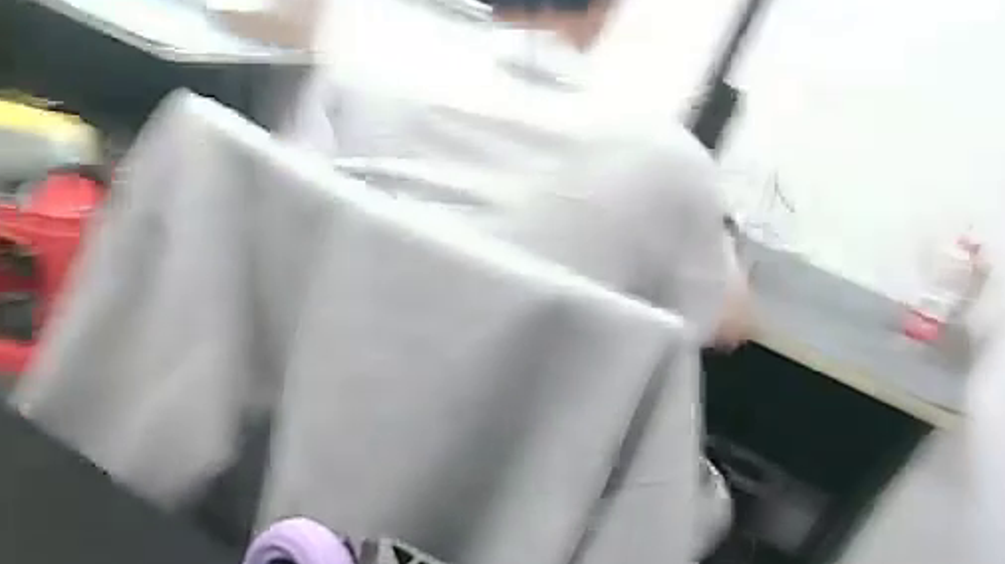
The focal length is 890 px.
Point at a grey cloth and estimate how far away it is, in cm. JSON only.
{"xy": [471, 404], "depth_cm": 65.8}
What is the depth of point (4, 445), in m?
0.64
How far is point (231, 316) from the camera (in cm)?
73.6
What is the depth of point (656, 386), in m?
0.63
